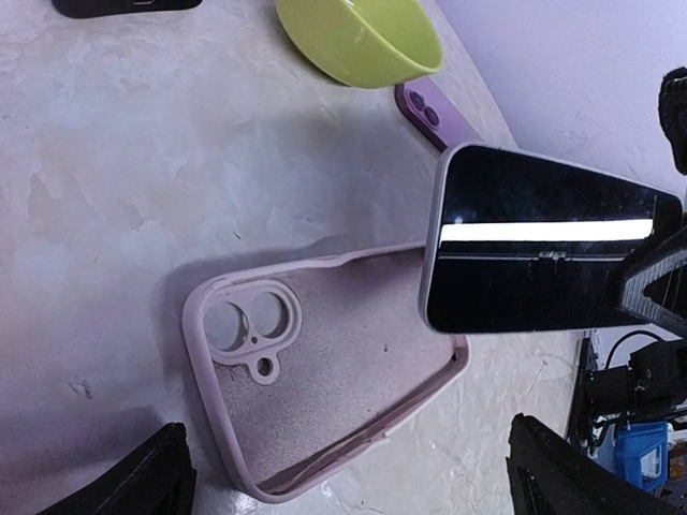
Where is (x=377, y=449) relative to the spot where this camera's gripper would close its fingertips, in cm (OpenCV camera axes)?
(1.3, 3.1, 5.5)

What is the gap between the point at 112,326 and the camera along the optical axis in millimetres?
93

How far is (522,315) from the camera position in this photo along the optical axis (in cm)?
13.5

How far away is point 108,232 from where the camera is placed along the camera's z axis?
9.9 cm

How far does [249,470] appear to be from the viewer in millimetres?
108

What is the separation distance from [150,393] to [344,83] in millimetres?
177

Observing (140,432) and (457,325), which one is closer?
(140,432)

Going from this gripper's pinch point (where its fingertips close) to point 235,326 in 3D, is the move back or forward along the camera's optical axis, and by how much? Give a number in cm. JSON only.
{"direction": "forward", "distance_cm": 2.7}

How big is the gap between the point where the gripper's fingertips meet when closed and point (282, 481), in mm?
40

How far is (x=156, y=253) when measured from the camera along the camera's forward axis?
0.11m

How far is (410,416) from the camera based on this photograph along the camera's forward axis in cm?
16.0

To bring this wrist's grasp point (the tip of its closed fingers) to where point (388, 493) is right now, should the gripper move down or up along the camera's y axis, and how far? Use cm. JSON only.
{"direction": "down", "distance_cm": 5.3}

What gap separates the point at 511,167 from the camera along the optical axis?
0.398 feet

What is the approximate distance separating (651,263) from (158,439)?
0.20 meters

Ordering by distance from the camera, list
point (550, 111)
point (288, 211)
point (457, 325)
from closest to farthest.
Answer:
point (457, 325) < point (288, 211) < point (550, 111)

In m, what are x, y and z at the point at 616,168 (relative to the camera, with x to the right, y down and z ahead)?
(0.422, -0.138, 0.473)

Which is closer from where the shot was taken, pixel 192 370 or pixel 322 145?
pixel 192 370

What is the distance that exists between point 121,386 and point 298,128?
13.4 centimetres

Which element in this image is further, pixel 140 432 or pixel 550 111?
pixel 550 111

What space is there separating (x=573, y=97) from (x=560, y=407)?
0.44 metres

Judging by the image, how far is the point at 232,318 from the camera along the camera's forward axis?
12.1 centimetres

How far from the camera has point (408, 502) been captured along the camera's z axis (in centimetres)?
15.2

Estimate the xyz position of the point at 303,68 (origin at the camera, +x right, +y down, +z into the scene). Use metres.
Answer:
(-0.023, -0.103, 0.188)

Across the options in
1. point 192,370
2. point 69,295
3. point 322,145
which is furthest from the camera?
point 322,145

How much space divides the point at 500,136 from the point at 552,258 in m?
0.35

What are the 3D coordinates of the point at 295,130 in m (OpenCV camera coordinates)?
(-0.023, -0.060, 0.170)

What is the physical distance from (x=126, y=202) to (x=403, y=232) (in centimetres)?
14.4
